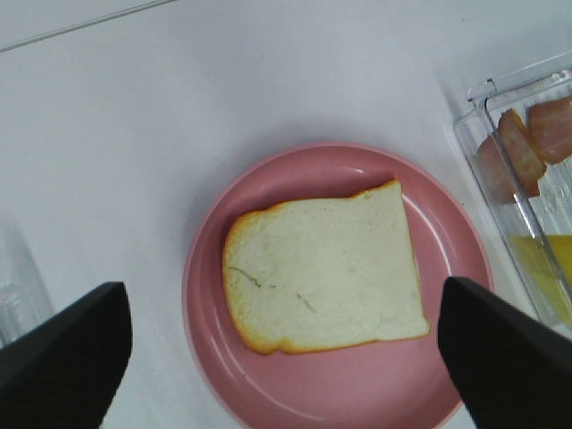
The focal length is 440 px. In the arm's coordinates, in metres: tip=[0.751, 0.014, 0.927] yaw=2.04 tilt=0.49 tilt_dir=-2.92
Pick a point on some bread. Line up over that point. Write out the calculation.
Bread: at (320, 273)
Spot straight below the gripper: (243, 270)
Gap right in the image ≈ 0.052 m
Gap up in the image ≈ -0.002 m
Image right, in the arm's axes = (cos(yaw), sin(yaw)) = (cos(2.04), sin(2.04)) = (-0.452, 0.892)
Image up, in the arm's axes = (-sin(yaw), cos(yaw)) = (-0.892, -0.452)
Move = gap right * image right + gap up * image up = 0.052 * (-0.452, 0.892) + (-0.002) * (-0.892, -0.452) = (-0.022, 0.047) m
New position = tip + move = (0.751, 0.014) + (-0.022, 0.047) = (0.729, 0.061) m
Length of the move = sqrt((-0.022)^2 + 0.047^2) = 0.052 m
Lined up already (within 0.02 m)? 0.052 >= 0.02, so no
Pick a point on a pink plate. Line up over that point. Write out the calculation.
Pink plate: at (394, 384)
Spot straight below the gripper: (243, 270)
Gap right in the image ≈ 0.109 m
Gap up in the image ≈ -0.079 m
Image right, in the arm's axes = (cos(yaw), sin(yaw)) = (cos(2.04), sin(2.04)) = (-0.452, 0.892)
Image up, in the arm's axes = (-sin(yaw), cos(yaw)) = (-0.892, -0.452)
Move = gap right * image right + gap up * image up = 0.109 * (-0.452, 0.892) + (-0.079) * (-0.892, -0.452) = (0.021, 0.133) m
New position = tip + move = (0.751, 0.014) + (0.021, 0.133) = (0.772, 0.147) m
Length of the move = sqrt(0.021^2 + 0.133^2) = 0.135 m
Lined up already (within 0.02 m)? 0.135 >= 0.02, so no
